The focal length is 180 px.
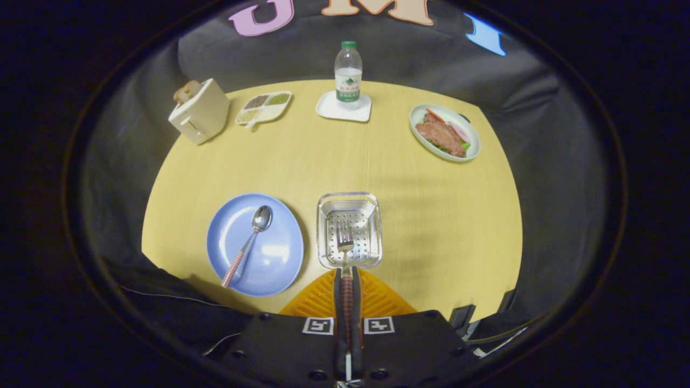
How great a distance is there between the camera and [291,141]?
0.363 meters

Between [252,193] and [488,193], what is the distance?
1.657 feet

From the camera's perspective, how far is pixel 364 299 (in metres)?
0.091

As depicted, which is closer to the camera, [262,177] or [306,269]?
[306,269]

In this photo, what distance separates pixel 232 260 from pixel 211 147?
14.22 inches

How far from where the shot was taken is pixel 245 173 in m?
0.336

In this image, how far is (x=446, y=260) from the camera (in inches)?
10.85

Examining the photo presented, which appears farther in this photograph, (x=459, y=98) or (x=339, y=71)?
(x=459, y=98)

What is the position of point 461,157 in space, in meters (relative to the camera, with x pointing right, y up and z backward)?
(0.251, 0.113, -0.326)

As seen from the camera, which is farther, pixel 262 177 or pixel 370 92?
pixel 370 92

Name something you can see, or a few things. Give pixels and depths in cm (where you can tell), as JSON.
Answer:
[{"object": "white coaster", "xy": [344, 108], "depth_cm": 37.8}, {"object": "blue plate", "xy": [255, 245], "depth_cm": 28.0}, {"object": "wire cutlery holder", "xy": [349, 230]}]

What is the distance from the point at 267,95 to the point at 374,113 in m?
0.343

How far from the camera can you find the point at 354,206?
10.49 inches

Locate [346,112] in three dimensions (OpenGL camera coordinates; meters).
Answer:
(-0.006, 0.250, -0.383)

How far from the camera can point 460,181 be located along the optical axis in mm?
331

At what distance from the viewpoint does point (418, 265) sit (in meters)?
0.274

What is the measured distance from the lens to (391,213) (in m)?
0.308

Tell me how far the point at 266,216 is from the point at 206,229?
0.556 feet
